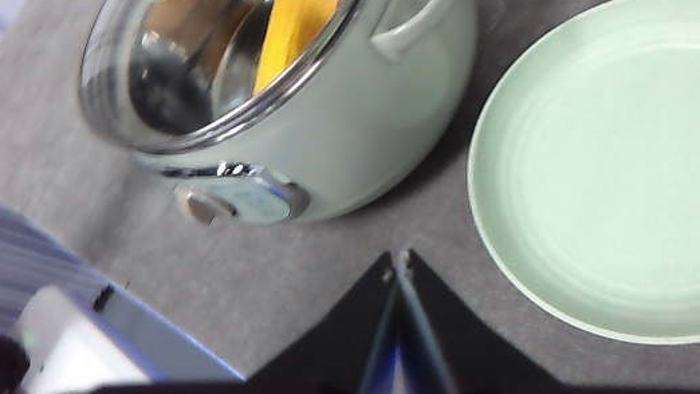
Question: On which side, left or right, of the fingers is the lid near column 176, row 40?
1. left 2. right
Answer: 1

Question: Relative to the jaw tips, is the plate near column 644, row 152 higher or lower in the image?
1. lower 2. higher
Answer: 2

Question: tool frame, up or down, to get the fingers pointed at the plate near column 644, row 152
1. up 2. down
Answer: 2

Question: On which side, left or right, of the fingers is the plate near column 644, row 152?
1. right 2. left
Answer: 1

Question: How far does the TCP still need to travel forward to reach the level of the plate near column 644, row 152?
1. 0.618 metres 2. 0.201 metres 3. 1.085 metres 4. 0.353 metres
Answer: 2

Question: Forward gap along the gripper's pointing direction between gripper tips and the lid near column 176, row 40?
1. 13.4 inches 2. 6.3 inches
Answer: 1

